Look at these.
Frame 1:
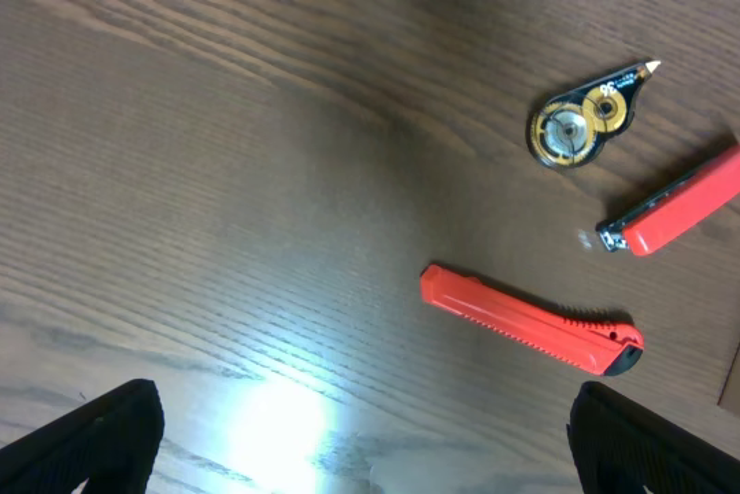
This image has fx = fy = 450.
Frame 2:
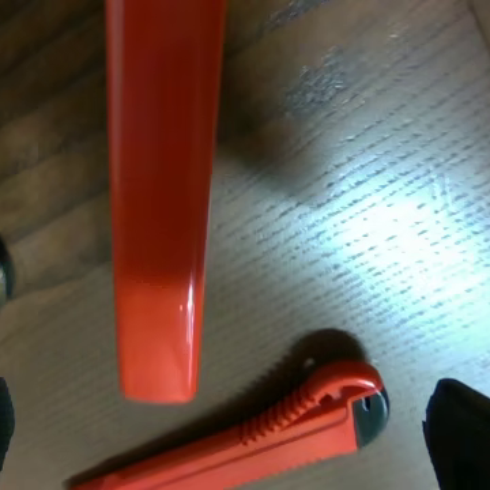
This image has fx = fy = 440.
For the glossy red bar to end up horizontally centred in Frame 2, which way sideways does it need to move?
Right.
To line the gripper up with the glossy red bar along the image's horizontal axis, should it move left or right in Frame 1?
Right.
